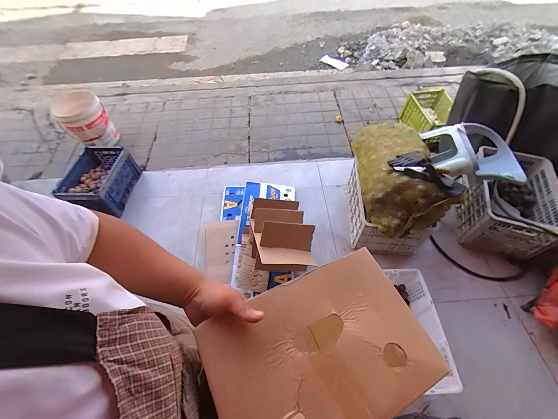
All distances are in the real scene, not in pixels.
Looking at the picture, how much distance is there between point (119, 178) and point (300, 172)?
1.327m

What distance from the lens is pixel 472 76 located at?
4.939ft

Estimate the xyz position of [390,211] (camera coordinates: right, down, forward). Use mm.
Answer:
(530, 9, 1187)

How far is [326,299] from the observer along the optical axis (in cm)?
39.4

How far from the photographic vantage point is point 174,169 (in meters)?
2.143

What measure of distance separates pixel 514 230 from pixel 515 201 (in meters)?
0.310

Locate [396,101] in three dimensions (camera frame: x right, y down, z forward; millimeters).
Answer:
(1128, -1038, 2413)

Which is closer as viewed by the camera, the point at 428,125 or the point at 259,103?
the point at 428,125

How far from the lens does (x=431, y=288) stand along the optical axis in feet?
4.797

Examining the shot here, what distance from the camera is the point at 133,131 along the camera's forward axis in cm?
248.7

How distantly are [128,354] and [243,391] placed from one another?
0.177 metres

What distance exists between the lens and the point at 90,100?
209.7cm

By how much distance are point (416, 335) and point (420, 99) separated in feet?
7.593

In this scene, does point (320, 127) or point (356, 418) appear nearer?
point (356, 418)

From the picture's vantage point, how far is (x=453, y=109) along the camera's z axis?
1.650 m

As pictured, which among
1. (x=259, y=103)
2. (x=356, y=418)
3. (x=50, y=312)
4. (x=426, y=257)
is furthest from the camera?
(x=259, y=103)

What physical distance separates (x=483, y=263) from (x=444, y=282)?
0.275 m

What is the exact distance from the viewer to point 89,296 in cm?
20.8

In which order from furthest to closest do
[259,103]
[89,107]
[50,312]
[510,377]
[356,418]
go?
1. [259,103]
2. [89,107]
3. [510,377]
4. [356,418]
5. [50,312]

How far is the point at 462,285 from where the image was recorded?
143.3 centimetres

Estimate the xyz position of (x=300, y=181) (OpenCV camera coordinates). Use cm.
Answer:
(16.6, -21.7, 192.0)

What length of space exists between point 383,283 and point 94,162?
2.184m
